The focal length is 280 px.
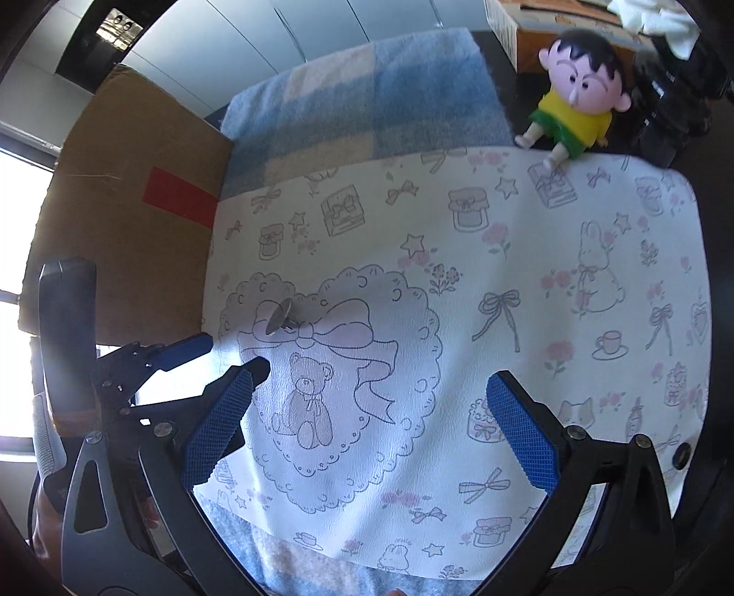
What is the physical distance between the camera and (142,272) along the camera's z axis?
21.4 cm

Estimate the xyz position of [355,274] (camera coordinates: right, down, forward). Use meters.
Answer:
(-0.011, -0.012, 0.230)

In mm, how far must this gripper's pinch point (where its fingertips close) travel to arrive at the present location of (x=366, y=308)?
95

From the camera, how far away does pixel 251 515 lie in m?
0.230

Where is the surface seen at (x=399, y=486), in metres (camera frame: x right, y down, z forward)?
(0.025, 0.160, 0.187)

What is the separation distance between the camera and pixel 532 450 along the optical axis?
69 mm

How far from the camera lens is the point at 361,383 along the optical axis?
0.703 feet

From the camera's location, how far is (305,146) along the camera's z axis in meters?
0.276

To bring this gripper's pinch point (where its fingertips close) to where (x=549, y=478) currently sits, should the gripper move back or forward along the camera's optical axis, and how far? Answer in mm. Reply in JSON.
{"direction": "back", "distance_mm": 73}

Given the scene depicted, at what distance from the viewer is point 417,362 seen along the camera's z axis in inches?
7.95

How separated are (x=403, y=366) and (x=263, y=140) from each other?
1.011 feet

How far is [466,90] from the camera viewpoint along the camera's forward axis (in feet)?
0.721

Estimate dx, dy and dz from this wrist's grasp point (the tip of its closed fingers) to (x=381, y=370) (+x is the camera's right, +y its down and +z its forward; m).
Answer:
(0.009, 0.026, 0.081)

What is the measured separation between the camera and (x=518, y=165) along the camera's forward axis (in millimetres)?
195

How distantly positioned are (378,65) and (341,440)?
0.404 metres

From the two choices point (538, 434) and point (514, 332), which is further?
point (514, 332)

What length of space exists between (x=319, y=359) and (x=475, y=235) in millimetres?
160

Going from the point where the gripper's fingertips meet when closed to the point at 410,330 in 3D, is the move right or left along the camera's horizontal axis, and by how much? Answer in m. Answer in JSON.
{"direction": "right", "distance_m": 0.030}

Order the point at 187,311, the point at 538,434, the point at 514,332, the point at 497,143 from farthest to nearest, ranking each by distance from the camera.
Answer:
the point at 187,311
the point at 497,143
the point at 514,332
the point at 538,434

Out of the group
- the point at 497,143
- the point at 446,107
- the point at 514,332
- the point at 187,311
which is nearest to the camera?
the point at 514,332

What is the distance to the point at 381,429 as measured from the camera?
0.202 metres

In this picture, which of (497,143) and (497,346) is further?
(497,143)

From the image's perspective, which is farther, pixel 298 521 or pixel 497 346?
pixel 298 521

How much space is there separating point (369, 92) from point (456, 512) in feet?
1.370

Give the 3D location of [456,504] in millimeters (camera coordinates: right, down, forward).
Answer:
(70, 171, 169)

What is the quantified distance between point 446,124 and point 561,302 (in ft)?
0.601

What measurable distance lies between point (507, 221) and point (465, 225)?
0.110 ft
